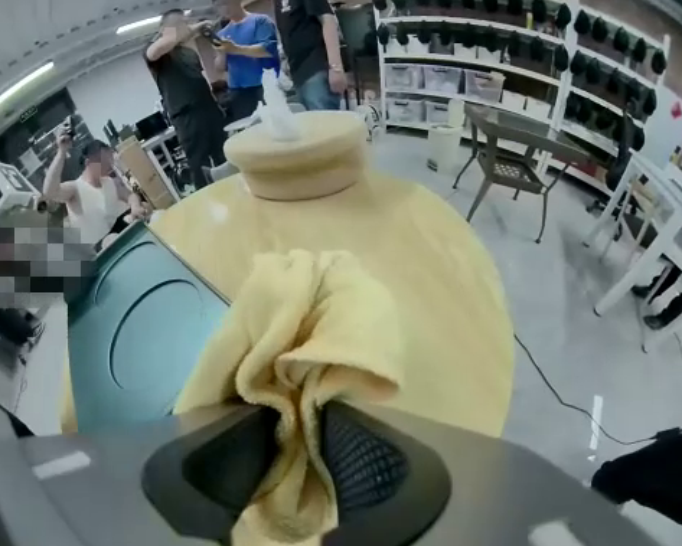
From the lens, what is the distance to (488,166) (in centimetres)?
112.5

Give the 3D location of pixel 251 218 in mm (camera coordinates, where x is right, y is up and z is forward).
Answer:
(-134, 86, 309)

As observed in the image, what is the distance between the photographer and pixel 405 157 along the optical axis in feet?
7.328

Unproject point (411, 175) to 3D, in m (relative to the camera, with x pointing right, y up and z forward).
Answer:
(0.677, 0.915, 1.966)

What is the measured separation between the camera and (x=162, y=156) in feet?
8.430

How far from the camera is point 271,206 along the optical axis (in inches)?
12.57

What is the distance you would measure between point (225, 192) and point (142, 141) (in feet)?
8.313

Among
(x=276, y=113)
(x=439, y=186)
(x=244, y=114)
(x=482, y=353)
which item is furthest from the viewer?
(x=439, y=186)

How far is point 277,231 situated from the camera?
0.916ft

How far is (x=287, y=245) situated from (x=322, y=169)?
10.9 centimetres

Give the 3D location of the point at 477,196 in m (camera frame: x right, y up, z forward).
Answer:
(0.866, 0.480, 1.263)

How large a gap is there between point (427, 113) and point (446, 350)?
3229 millimetres

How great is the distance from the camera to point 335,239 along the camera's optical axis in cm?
25.6

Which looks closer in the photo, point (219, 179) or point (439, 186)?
point (219, 179)

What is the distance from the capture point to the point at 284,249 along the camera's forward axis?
0.833ft

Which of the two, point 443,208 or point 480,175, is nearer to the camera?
point 443,208

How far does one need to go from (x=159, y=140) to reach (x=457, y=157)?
313.7 centimetres

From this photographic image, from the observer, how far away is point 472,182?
1.813 m

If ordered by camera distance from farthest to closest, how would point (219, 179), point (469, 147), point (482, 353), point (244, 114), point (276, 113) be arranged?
point (469, 147), point (244, 114), point (219, 179), point (276, 113), point (482, 353)

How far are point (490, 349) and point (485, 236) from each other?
149.3 cm

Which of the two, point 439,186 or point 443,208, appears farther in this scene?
point 439,186

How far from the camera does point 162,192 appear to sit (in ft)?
5.818

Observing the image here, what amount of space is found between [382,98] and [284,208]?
3.179 m
